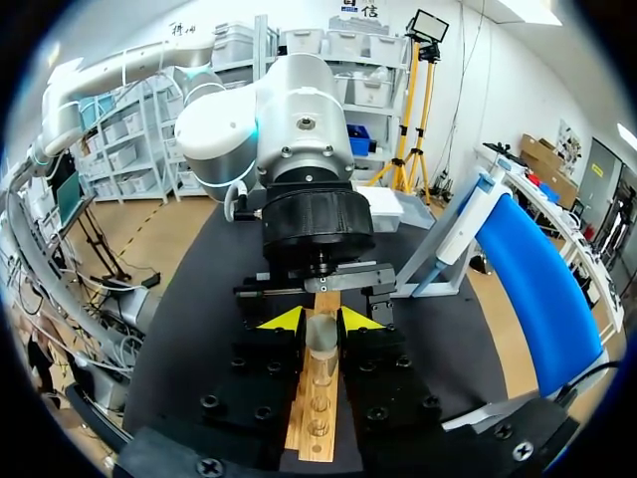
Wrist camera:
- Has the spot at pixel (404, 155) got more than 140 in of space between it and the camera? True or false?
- false
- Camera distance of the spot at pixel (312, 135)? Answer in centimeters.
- The camera is 15.9 cm from the spot at pixel (312, 135).
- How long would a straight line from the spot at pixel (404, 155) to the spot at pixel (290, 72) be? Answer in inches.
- My estimate is 87.9 in.
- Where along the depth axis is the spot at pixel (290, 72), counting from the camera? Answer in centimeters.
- 18.6 cm, roughly.
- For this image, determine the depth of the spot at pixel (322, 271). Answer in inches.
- The spot at pixel (322, 271) sits about 4.6 in away.
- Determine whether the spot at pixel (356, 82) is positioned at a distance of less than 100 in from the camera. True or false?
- true
